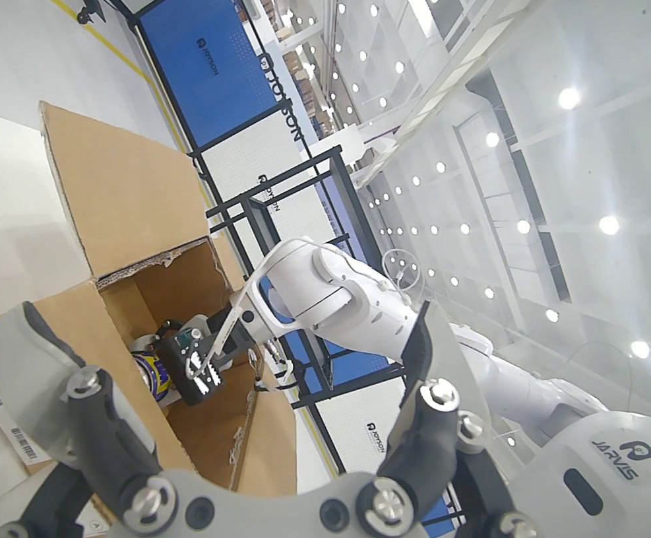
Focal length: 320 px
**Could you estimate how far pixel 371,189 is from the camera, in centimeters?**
691 cm

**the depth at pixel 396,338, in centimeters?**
42 cm

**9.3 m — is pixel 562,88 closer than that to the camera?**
Yes

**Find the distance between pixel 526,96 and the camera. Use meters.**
4.37 m

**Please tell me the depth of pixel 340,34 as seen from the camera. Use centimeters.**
584 cm

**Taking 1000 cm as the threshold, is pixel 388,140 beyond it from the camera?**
No

